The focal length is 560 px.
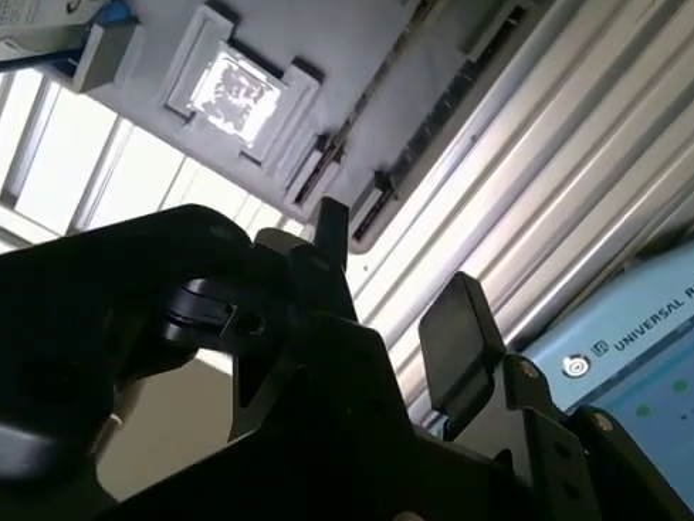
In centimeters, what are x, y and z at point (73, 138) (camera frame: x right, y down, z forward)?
(-14.9, -6.6, 31.3)

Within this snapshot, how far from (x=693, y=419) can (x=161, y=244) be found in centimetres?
37.1

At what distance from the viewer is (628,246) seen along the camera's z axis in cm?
32.4

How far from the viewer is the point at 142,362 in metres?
0.09

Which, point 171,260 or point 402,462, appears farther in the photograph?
point 171,260

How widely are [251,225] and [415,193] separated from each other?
0.316ft

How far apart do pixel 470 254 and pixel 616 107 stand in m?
0.11

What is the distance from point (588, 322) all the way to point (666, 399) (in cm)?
8.6

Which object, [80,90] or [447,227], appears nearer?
[80,90]

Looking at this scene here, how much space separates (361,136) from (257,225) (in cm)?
8.2

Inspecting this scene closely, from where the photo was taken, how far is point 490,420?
0.10 meters

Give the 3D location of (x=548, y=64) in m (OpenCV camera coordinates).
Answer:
(0.102, -0.099, 0.282)

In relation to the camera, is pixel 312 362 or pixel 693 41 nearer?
pixel 312 362

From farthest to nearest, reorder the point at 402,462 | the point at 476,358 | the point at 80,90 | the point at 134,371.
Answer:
the point at 80,90 > the point at 476,358 > the point at 134,371 > the point at 402,462

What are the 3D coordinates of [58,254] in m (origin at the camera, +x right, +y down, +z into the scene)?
(-0.043, -0.001, 0.085)

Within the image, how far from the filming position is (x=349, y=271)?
34.2cm

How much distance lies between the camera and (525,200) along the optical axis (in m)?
0.32

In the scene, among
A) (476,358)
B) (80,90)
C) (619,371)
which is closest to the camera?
(476,358)

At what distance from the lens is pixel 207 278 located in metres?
0.10

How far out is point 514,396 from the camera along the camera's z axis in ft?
0.34

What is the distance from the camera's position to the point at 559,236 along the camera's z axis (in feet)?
1.06

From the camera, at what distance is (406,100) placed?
0.29 metres

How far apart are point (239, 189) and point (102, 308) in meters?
0.25
